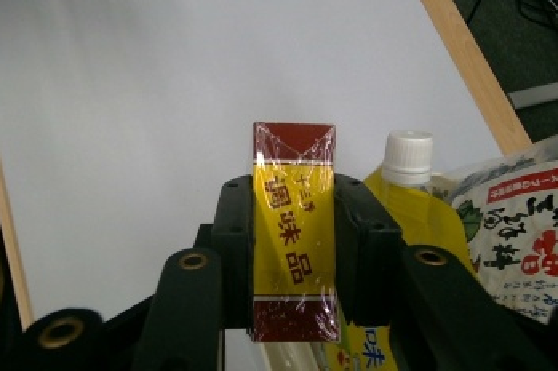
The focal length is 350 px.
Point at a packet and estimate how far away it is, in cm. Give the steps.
Position in the image: (294, 250)
Edges: (296, 123), (296, 341)
Apparent size = 341 − 123 = 218 px
Actual size ≈ 5.9 cm
Distance from the camera = focal length × actual size ÷ apparent size = 350 × 5.9 ÷ 218 = 9.5 cm
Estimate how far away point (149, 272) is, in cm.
30.0
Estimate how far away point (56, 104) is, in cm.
32.4
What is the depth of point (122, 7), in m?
0.366
